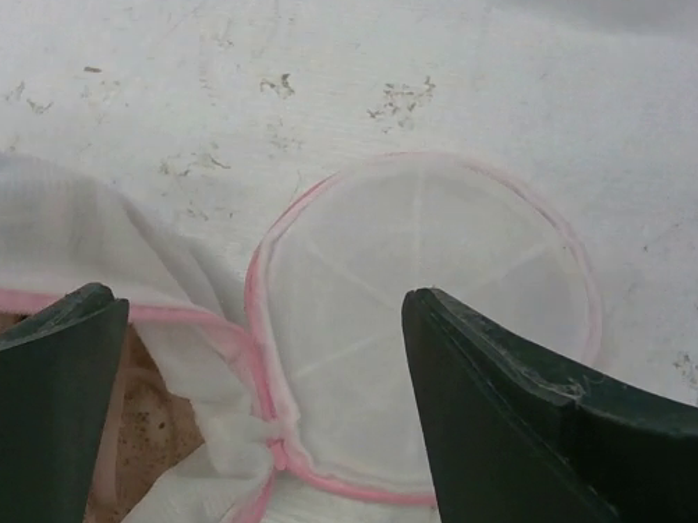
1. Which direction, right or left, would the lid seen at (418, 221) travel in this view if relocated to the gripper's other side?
Left
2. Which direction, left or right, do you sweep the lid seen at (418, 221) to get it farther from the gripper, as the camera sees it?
Right
